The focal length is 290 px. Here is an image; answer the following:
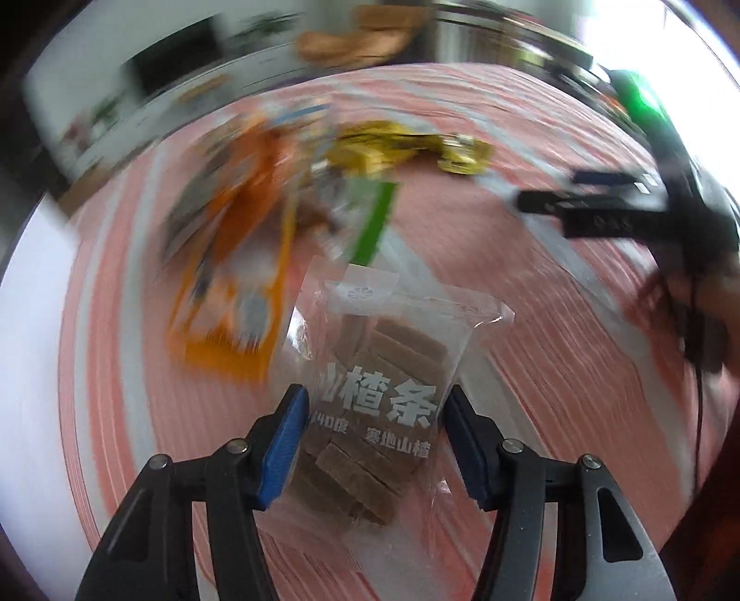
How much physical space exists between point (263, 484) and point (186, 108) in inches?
105.83

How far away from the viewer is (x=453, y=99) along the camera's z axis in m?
0.29

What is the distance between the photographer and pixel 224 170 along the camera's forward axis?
143mm

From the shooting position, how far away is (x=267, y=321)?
0.14m

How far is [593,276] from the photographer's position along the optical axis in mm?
153

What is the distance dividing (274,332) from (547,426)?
14.4 centimetres

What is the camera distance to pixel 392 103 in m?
0.28

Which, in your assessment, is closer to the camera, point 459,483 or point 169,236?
point 459,483

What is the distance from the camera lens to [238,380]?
0.436 ft

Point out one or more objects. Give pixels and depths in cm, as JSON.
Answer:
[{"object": "orange-and-grey striped tablecloth", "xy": [532, 346], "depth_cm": 13.4}, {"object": "green-edged wrapper", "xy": [373, 226], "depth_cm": 16.4}, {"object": "blurred orange snack bag", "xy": [231, 286], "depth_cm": 14.9}]

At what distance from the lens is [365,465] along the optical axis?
99 mm

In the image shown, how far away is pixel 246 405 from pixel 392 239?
0.13 metres

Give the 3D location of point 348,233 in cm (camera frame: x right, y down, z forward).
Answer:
(-1.5, -4.9, 16.2)

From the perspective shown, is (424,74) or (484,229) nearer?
(484,229)

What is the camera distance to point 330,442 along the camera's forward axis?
103mm

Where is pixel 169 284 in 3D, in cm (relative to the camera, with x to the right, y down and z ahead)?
(-14.8, -2.4, 16.6)

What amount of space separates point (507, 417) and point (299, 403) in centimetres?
9.4
